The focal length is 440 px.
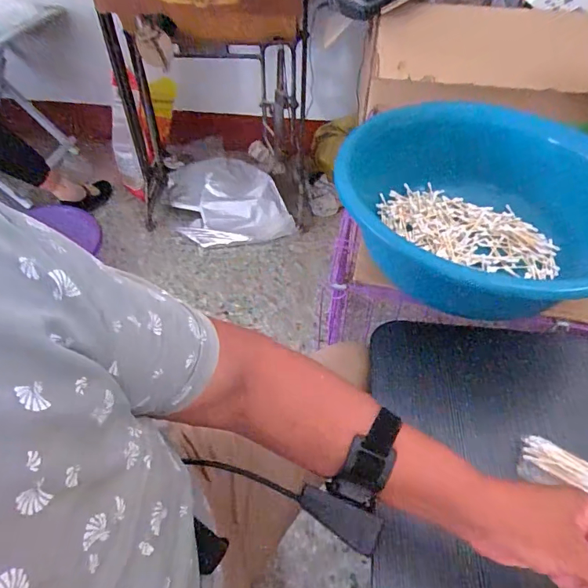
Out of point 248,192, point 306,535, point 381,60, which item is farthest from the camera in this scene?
point 248,192

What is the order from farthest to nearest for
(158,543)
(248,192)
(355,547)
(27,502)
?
(248,192)
(355,547)
(158,543)
(27,502)

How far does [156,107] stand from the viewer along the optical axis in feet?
4.944

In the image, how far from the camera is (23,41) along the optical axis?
1413 millimetres

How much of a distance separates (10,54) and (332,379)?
1699 millimetres

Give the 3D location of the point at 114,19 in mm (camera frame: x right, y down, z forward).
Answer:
(-485, -741, 1183)

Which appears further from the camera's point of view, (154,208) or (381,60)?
(154,208)

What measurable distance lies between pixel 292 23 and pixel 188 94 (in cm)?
51.7

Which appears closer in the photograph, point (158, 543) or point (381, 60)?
point (158, 543)

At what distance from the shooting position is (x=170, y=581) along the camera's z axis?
0.274 meters

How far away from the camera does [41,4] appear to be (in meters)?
1.172

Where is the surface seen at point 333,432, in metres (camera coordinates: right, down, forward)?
(0.033, 0.114, 0.361)

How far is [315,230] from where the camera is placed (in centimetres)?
145.9

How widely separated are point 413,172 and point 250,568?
2.052 ft

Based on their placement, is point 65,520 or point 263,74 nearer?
point 65,520

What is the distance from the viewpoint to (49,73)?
1489mm

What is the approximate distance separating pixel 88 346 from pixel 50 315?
2.5cm

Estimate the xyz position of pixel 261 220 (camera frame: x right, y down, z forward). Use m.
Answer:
(-0.106, -0.240, 1.431)

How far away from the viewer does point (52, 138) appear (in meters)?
1.676

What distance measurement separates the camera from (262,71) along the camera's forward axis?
4.227 feet

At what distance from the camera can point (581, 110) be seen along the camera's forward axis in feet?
2.779

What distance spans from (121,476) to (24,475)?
57 millimetres

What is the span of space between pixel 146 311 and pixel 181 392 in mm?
63
